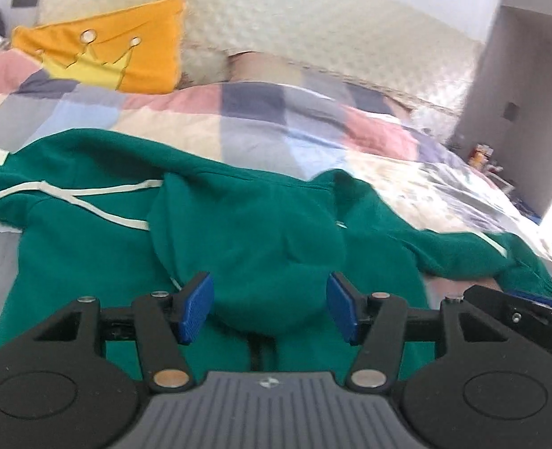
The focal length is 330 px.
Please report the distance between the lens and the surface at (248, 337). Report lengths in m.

About 0.294 m

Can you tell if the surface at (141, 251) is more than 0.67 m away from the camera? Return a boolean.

False

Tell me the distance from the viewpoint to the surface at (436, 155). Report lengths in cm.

About 94.0 cm

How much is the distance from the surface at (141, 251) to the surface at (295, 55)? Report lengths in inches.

About 37.0 in

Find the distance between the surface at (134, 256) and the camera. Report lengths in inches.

About 13.1 in

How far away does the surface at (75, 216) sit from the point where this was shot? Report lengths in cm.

About 32.9 cm

